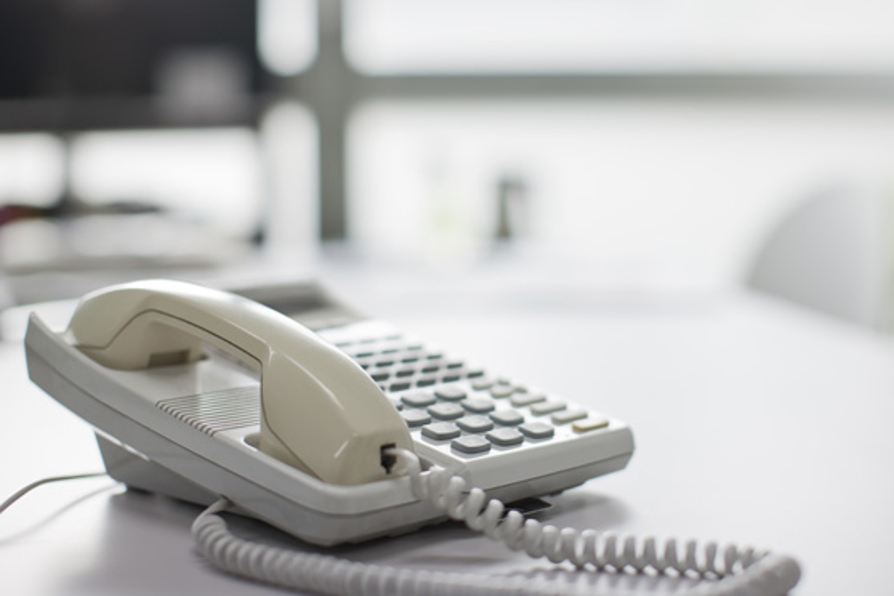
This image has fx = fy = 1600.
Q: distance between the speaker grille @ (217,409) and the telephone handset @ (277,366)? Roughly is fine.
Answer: 6 centimeters
